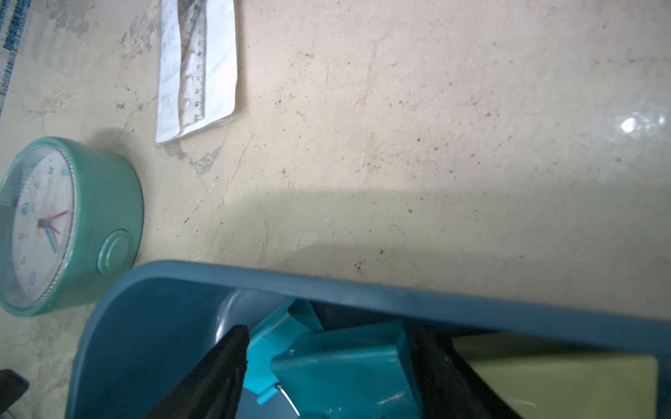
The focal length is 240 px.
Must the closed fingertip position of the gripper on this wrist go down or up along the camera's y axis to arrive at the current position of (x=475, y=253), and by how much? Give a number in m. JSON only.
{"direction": "up", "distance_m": 0.030}

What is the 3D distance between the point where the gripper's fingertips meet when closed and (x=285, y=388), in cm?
3.2

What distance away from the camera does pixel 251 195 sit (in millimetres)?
158

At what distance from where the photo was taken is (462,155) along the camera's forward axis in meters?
0.12

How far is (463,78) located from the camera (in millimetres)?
121

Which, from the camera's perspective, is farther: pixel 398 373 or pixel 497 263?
pixel 497 263

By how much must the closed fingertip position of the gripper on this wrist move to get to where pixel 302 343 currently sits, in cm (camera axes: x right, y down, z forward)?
(-1.4, 0.8, 1.5)

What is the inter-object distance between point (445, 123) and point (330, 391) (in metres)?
0.13

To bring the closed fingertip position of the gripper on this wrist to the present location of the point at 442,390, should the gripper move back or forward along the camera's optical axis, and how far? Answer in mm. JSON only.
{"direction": "back", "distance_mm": 20}

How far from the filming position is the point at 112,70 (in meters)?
0.23

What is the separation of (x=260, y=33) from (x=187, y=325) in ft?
0.61

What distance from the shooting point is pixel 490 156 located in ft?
0.37

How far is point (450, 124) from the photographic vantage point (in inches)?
4.77

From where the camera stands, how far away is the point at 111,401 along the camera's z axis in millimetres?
108

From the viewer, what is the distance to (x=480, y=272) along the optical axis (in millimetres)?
110

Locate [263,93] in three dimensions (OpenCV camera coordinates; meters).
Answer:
(-0.047, -0.074, 0.164)

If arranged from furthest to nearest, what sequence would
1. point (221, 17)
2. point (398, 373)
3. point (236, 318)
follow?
point (221, 17), point (236, 318), point (398, 373)

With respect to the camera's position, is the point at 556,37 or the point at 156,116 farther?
the point at 156,116

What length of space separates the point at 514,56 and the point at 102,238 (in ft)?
0.89

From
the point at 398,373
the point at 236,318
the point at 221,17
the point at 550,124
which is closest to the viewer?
the point at 398,373

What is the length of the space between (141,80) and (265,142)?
6.05 inches

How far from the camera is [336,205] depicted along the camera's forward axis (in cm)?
13.7

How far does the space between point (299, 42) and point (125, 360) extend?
19.2 cm

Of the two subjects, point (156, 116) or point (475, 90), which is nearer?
point (475, 90)

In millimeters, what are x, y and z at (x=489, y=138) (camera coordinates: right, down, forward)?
(77, -31, 115)

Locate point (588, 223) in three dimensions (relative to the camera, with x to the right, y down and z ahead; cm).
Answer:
(10.8, 0.6, 9.9)

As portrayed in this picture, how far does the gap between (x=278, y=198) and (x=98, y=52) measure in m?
0.27
